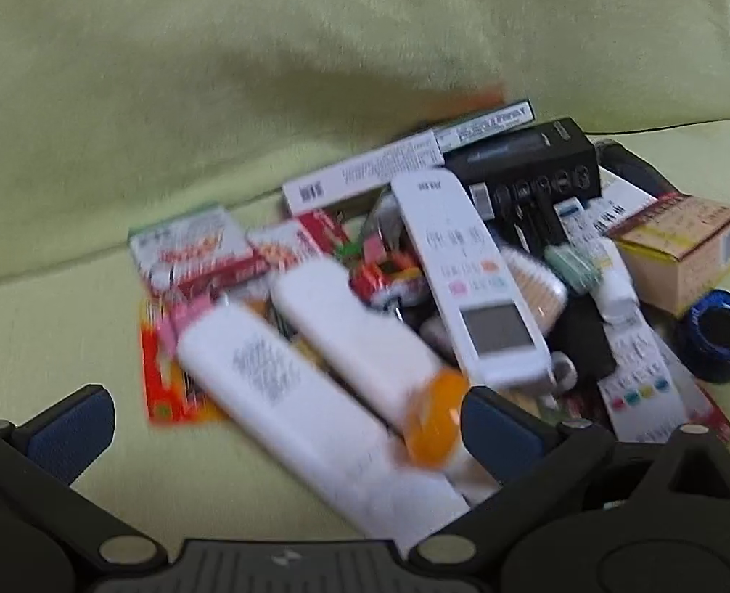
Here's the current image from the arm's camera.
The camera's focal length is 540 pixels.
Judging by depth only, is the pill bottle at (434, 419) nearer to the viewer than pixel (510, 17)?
yes
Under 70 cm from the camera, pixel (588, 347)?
yes
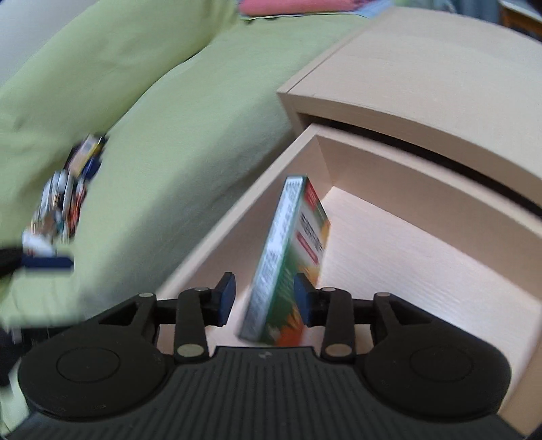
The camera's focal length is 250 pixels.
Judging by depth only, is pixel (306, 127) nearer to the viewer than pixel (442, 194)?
no
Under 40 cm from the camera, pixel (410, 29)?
yes
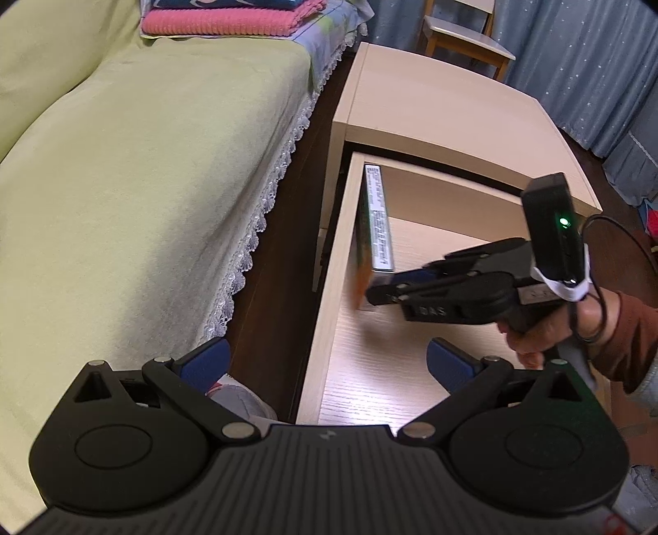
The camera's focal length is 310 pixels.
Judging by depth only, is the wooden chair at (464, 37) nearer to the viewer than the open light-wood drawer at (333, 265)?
no
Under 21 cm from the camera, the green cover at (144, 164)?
no
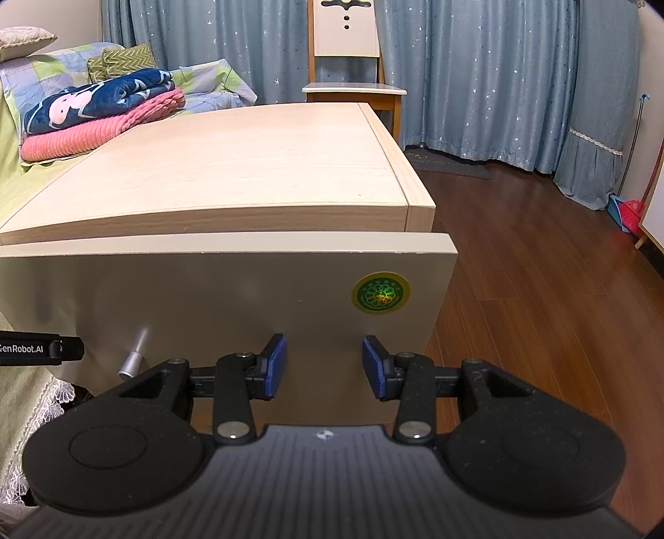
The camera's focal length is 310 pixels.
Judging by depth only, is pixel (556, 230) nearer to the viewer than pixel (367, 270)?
no
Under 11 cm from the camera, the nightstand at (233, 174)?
no
